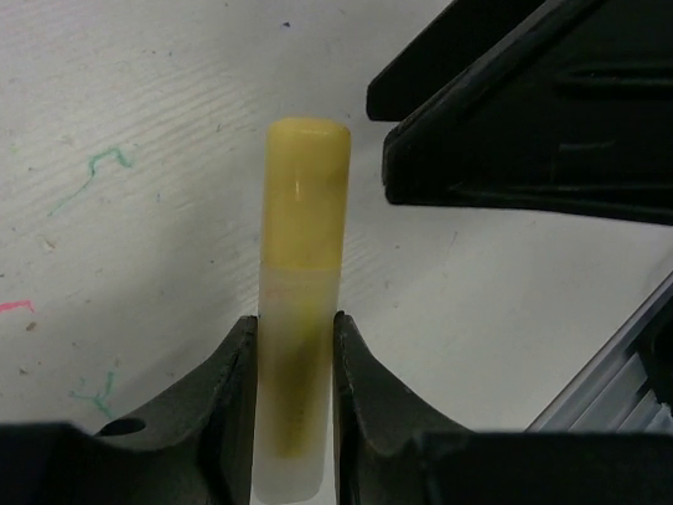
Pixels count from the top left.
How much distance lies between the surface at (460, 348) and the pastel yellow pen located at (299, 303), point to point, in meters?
0.145 meters

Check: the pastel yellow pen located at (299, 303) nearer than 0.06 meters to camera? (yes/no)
no

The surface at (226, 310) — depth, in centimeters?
19.9 centimeters

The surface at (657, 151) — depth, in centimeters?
8.6 centimeters

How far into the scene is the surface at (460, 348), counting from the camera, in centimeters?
25.4 centimeters

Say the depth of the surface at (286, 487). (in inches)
6.0 inches

